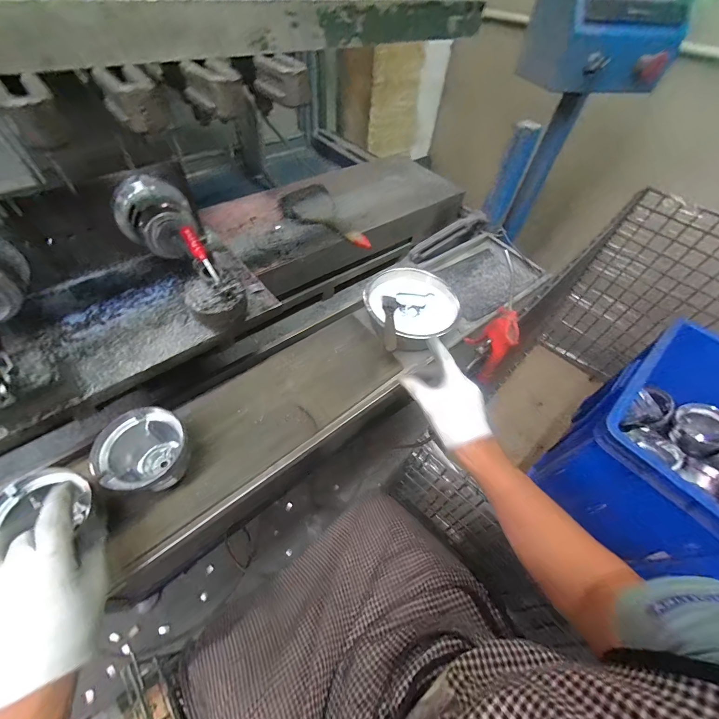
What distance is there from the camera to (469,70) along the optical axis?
1.41m

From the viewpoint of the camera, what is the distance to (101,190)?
17.43 inches

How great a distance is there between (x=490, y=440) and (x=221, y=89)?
439 millimetres

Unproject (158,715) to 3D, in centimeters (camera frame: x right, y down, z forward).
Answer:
(-30.9, 54.8, 49.1)

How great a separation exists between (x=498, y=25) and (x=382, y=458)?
1.72 metres

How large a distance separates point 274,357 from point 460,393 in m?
0.30

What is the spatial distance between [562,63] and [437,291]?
47.4cm

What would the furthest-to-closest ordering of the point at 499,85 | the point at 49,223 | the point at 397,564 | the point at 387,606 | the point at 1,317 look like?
the point at 499,85
the point at 397,564
the point at 387,606
the point at 49,223
the point at 1,317

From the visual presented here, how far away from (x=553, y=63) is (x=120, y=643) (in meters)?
1.71

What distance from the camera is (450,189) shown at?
791 millimetres

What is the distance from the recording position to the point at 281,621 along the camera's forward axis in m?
0.56

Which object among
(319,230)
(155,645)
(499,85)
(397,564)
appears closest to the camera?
(397,564)

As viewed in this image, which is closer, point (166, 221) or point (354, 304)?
point (166, 221)

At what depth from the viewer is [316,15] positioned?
0.30 m

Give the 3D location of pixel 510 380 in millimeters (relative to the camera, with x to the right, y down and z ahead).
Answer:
(633, 87, 1338)

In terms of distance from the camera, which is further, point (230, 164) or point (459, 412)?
point (230, 164)

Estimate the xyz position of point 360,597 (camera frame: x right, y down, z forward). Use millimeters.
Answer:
(2, 394, 529)

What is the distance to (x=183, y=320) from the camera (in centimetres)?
40.8

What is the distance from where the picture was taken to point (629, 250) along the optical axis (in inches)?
41.13

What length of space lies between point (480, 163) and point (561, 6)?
3.940ft

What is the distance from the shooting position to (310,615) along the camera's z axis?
544mm

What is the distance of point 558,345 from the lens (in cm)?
137.4
